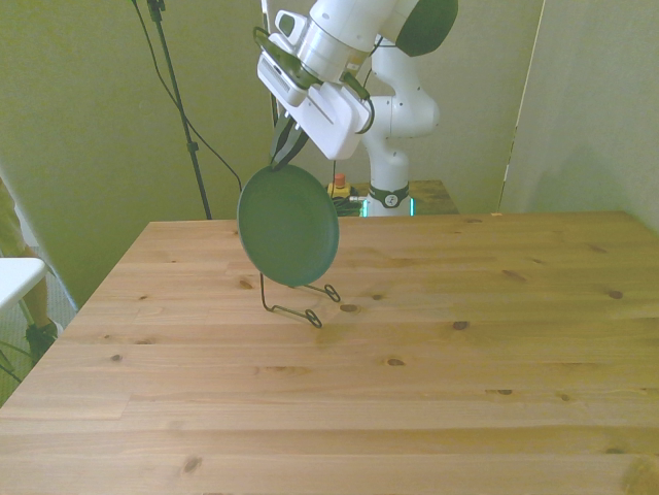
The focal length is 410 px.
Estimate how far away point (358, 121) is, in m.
0.502
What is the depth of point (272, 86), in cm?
57.7
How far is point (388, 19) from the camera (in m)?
0.523
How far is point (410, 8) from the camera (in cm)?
50.9
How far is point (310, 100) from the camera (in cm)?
53.2
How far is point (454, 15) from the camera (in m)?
0.525
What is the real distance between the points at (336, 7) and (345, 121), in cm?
12.2
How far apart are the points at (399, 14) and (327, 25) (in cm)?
11.2
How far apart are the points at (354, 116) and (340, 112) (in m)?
0.019
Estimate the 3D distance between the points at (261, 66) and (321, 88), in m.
0.127
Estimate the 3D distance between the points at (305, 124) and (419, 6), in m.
0.202
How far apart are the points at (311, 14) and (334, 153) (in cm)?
16.3
